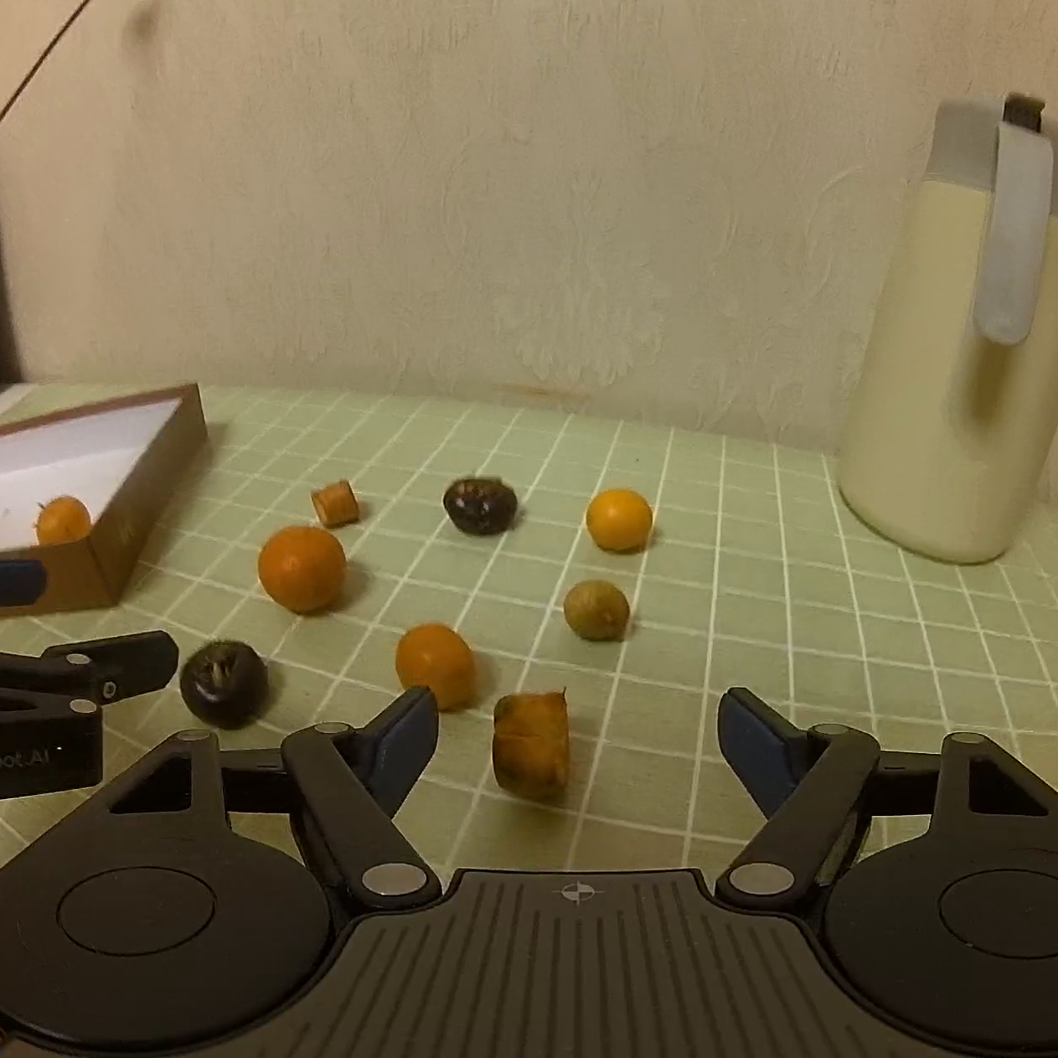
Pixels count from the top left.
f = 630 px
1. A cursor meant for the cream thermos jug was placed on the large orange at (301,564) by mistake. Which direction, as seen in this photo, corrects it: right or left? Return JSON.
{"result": "right"}
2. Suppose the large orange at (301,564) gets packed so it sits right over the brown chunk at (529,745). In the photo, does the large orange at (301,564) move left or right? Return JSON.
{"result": "right"}
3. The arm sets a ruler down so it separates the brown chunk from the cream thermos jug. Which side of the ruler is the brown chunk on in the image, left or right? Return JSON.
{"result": "left"}
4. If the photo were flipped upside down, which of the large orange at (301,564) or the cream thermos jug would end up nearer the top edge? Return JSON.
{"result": "the large orange"}
